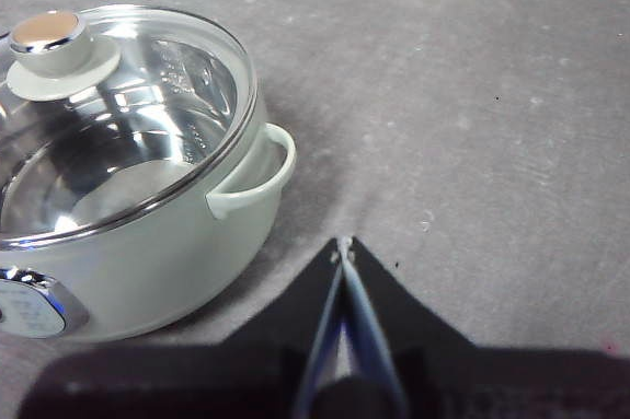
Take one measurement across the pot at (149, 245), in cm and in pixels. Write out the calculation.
Actual size ≈ 25.2 cm
Edges: (140, 6), (140, 334)
Size in the image = 334 − 6 = 328 px
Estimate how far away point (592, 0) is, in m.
0.657
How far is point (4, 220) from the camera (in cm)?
37.7
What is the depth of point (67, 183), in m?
0.430
